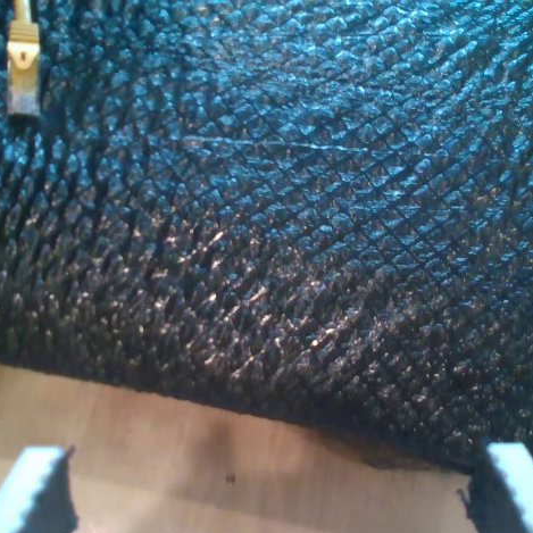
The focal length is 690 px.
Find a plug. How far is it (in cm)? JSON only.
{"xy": [22, 71], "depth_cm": 27.2}
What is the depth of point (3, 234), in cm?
24.9
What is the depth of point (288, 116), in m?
0.282
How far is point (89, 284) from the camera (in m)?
0.245
